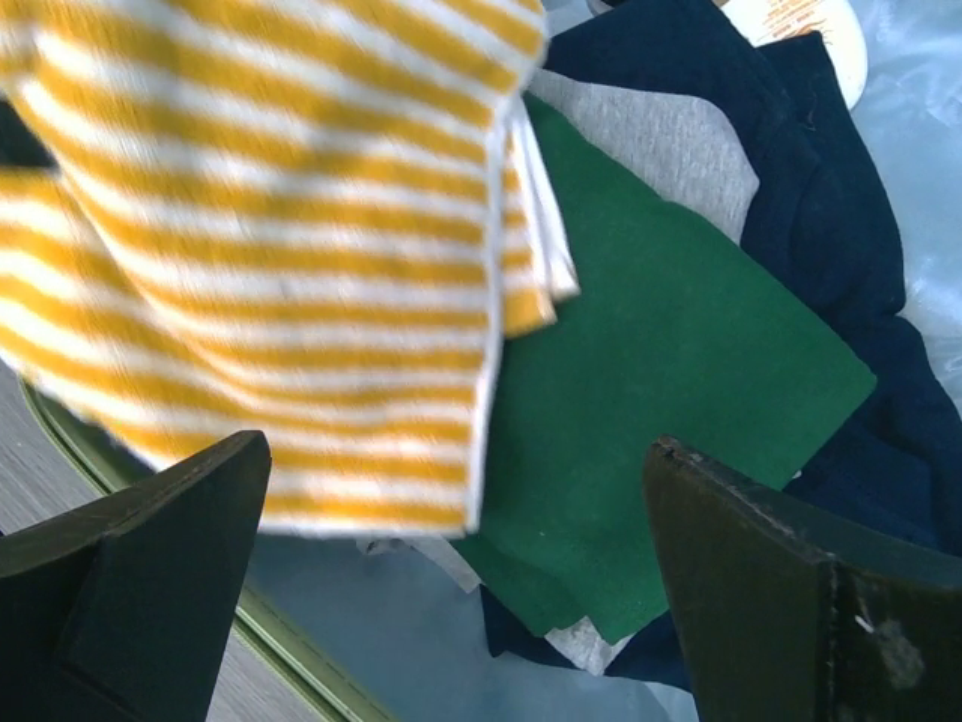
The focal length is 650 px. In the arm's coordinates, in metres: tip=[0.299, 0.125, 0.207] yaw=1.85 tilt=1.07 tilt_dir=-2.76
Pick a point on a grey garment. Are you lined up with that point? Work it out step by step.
Grey garment: at (668, 134)
Spot straight below the gripper: (508, 466)
Offset right in the image ≈ 0.072 m
Offset up in the image ≈ 0.143 m
Image right, in the arm's axes = (cos(yaw), sin(yaw)) = (cos(1.85), sin(1.85)) = (-0.276, 0.961)
Image up, in the arm's axes = (-sin(yaw), cos(yaw)) = (-0.961, -0.276)
Move = offset right * image right + offset up * image up = 0.072 * (-0.276, 0.961) + 0.143 * (-0.961, -0.276) = (-0.157, 0.030) m
Target = tip + move = (0.299, 0.125) + (-0.157, 0.030) = (0.142, 0.155) m
Length of the move = sqrt((-0.157)^2 + 0.030^2) = 0.160 m
Lined up (within 0.02 m)? 0.160 >= 0.02, so no
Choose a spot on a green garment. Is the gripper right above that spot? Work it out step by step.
Green garment: at (684, 352)
Spot straight below the gripper: (508, 466)
Offset right in the image ≈ 0.070 m
Offset up in the image ≈ 0.042 m
Image right, in the arm's axes = (cos(yaw), sin(yaw)) = (cos(1.85), sin(1.85)) = (-0.276, 0.961)
Image up, in the arm's axes = (-sin(yaw), cos(yaw)) = (-0.961, -0.276)
Move = offset right * image right + offset up * image up = 0.070 * (-0.276, 0.961) + 0.042 * (-0.961, -0.276) = (-0.060, 0.056) m
Target = tip + move = (0.299, 0.125) + (-0.060, 0.056) = (0.239, 0.181) m
Length of the move = sqrt((-0.060)^2 + 0.056^2) = 0.082 m
Lined up (within 0.02 m)? 0.082 >= 0.02, so no
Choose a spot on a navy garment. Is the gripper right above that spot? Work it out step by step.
Navy garment: at (898, 474)
Spot straight below the gripper: (508, 466)
Offset right in the image ≈ 0.154 m
Offset up in the image ≈ -0.005 m
Image right, in the arm's axes = (cos(yaw), sin(yaw)) = (cos(1.85), sin(1.85)) = (-0.276, 0.961)
Image up, in the arm's axes = (-sin(yaw), cos(yaw)) = (-0.961, -0.276)
Move = offset right * image right + offset up * image up = 0.154 * (-0.276, 0.961) + (-0.005) * (-0.961, -0.276) = (-0.038, 0.149) m
Target = tip + move = (0.299, 0.125) + (-0.038, 0.149) = (0.261, 0.274) m
Length of the move = sqrt((-0.038)^2 + 0.149^2) = 0.154 m
Lined up (within 0.02 m)? 0.154 >= 0.02, so no
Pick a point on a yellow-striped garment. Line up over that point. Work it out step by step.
Yellow-striped garment: at (281, 248)
Spot straight below the gripper: (508, 466)
Offset right in the image ≈ -0.057 m
Offset up in the image ≈ 0.062 m
Image right, in the arm's axes = (cos(yaw), sin(yaw)) = (cos(1.85), sin(1.85)) = (-0.276, 0.961)
Image up, in the arm's axes = (-sin(yaw), cos(yaw)) = (-0.961, -0.276)
Move = offset right * image right + offset up * image up = -0.057 * (-0.276, 0.961) + 0.062 * (-0.961, -0.276) = (-0.044, -0.072) m
Target = tip + move = (0.299, 0.125) + (-0.044, -0.072) = (0.255, 0.053) m
Length of the move = sqrt((-0.044)^2 + (-0.072)^2) = 0.084 m
Lined up to begin with (within 0.02 m)? 0.084 >= 0.02, so no
